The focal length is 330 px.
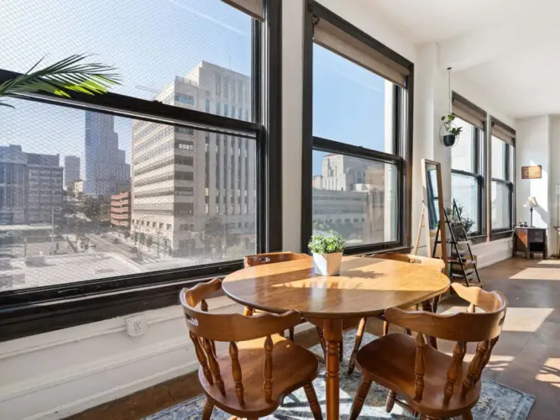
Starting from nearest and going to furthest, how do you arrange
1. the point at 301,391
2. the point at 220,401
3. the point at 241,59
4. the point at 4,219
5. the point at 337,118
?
the point at 220,401
the point at 4,219
the point at 301,391
the point at 241,59
the point at 337,118

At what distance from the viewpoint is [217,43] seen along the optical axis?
7.87 feet

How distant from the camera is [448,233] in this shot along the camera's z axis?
4370 mm

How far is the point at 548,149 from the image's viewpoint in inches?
282

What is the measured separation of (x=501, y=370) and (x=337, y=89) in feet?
8.88

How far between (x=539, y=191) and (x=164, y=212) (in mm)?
8256

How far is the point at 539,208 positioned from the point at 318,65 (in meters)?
6.96

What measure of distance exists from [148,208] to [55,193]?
1.64 ft

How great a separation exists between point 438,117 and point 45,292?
449 cm

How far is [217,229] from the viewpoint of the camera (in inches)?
95.9

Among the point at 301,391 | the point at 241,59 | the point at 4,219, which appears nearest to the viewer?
the point at 4,219

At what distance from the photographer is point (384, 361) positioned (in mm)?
1393

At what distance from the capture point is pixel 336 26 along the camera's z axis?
10.1ft

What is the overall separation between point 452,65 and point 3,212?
15.8 feet

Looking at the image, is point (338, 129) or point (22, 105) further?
point (338, 129)

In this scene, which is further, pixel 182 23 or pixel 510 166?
pixel 510 166

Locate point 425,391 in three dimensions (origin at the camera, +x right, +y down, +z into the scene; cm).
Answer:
(54, 67, 120)

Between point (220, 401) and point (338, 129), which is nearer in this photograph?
point (220, 401)

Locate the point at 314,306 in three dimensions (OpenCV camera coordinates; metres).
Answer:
(0.13, 0.36, 1.21)

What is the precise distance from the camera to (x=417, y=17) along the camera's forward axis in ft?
11.6

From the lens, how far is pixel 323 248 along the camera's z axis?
1706 mm

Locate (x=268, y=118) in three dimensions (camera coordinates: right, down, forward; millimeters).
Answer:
(-94, -726, 2594)

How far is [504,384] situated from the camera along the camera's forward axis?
6.59 feet
